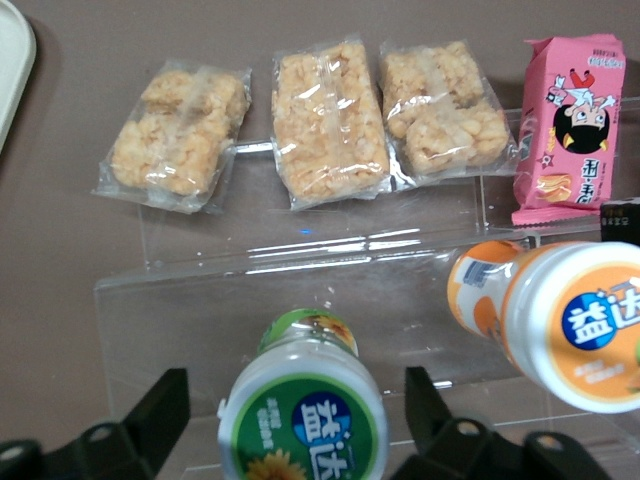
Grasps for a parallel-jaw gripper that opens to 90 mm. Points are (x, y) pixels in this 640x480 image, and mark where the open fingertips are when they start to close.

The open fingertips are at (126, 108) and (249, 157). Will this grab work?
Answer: Yes

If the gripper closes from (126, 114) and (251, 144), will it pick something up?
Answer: Yes

